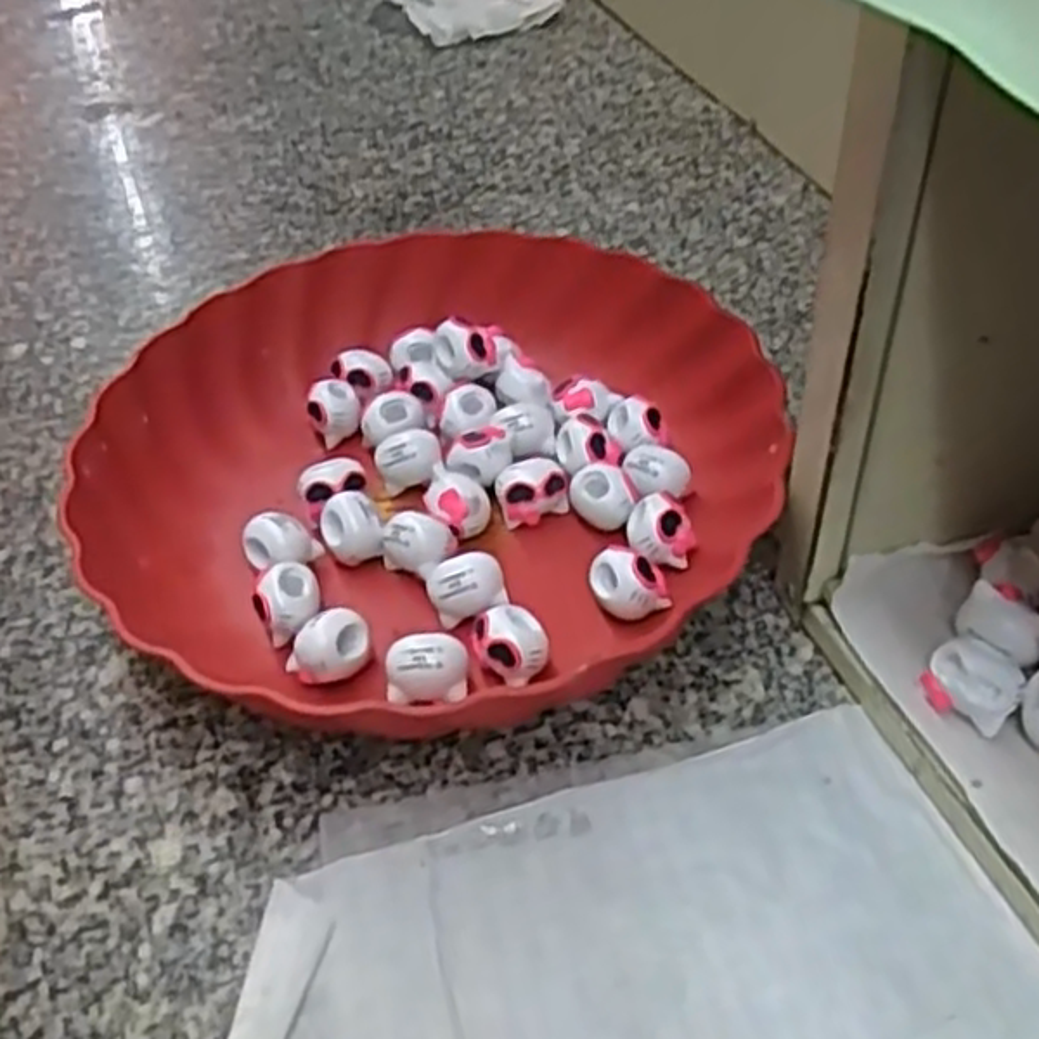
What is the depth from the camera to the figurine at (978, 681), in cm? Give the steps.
Opposite edges: (929, 659), (1017, 709)
Real size parallel to the image plane ≈ 2.9 cm
Size in the image = √((1017 − 929)² + (709 − 659)²) = 101 px
Focal length ≈ 1100 px
Distance from the camera = focal length × real size / size in the image = 1100 × 2.9 / 101 = 31.6 cm
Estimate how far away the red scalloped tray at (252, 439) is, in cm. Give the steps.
Opposite edges: (68, 485), (788, 485)
Real size parallel to the image plane ≈ 26.0 cm
Size in the image = 788 − 68 = 720 px
Distance from the camera = focal length × real size / size in the image = 1100 × 26.0 / 720 = 39.7 cm
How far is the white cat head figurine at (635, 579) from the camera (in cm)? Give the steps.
Opposite edges: (588, 583), (665, 583)
Real size parallel to the image plane ≈ 2.6 cm
Size in the image = 665 − 588 = 77 px
Distance from the camera = focal length × real size / size in the image = 1100 × 2.6 / 77 = 37.1 cm
